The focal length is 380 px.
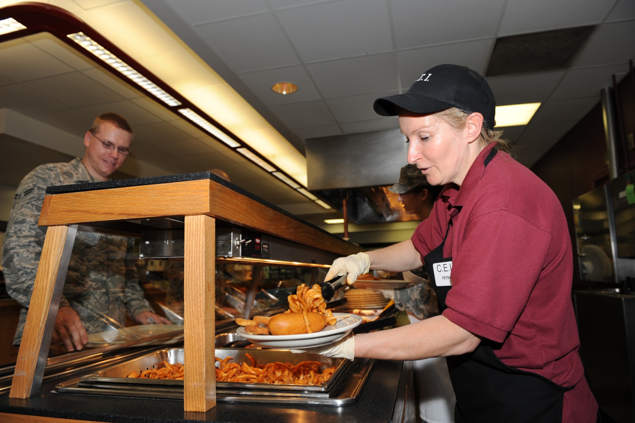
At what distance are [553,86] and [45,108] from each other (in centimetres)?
594

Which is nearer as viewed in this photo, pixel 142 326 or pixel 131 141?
pixel 142 326

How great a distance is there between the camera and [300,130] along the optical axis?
514 cm

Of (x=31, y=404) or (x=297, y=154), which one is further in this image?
(x=297, y=154)

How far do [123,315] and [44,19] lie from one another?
7.69 ft

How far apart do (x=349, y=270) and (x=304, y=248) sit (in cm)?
54

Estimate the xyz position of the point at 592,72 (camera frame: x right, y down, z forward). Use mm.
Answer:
(2751, -1383, 3846)

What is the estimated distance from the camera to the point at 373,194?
5254 millimetres

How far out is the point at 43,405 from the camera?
1009mm

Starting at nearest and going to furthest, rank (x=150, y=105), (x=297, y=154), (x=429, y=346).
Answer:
1. (x=429, y=346)
2. (x=150, y=105)
3. (x=297, y=154)

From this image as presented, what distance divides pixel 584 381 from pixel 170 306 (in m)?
2.36

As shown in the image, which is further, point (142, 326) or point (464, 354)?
point (142, 326)

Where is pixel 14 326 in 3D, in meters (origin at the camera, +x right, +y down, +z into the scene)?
(-3.24, 1.23, 4.12)

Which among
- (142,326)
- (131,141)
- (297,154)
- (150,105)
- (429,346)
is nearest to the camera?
(429,346)

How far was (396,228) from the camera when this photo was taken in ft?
42.2

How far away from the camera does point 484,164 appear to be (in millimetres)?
1146

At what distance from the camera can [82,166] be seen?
2.56 meters

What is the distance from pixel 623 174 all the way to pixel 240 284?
3.69 m

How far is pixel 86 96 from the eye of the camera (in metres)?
4.48

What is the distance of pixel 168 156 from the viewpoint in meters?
6.73

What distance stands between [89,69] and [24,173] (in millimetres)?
3919

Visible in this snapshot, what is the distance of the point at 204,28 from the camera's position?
118 inches

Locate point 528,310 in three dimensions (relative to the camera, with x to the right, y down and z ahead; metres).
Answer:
(0.57, 0.27, 1.04)
